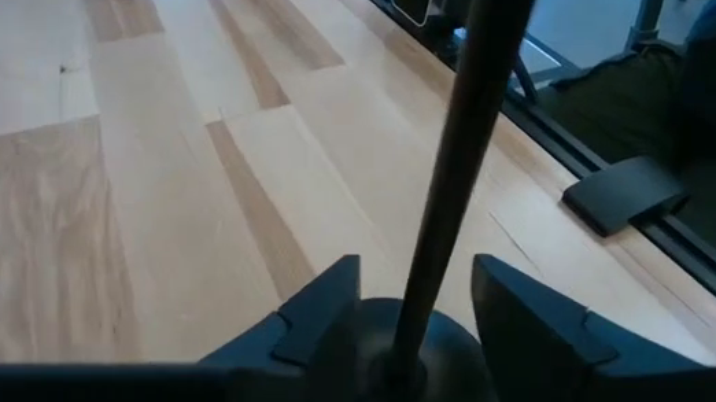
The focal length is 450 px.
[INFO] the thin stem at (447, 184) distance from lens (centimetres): 6.1
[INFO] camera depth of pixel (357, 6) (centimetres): 34.9
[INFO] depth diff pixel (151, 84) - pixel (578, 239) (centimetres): 6.9
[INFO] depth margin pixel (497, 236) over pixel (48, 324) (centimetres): 3.5
